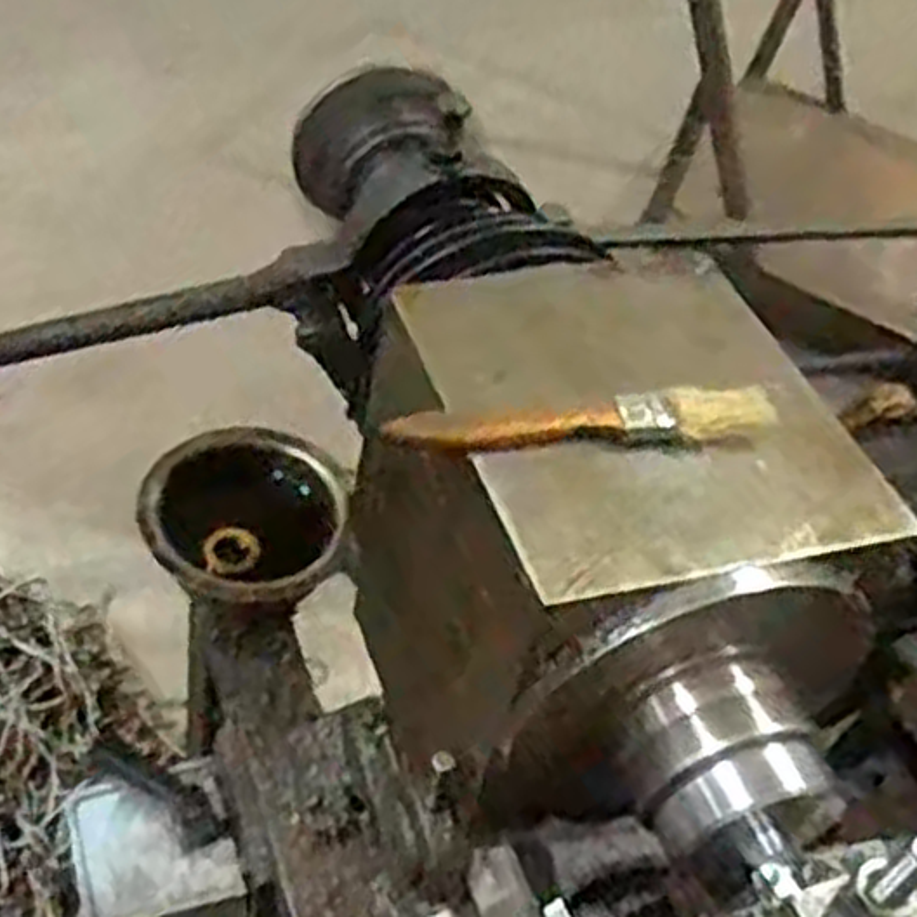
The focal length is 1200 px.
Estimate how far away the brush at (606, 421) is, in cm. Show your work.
Edge pixels: (381, 426), (776, 411)
True span across the line of sight ~ 15.2 cm
Apparent span = sqrt((776 - 381)**2 + (426 - 411)**2) = 395 px
Distance = focal length * true span / apparent span = 1200 * 15.2 / 395 = 46.2 cm
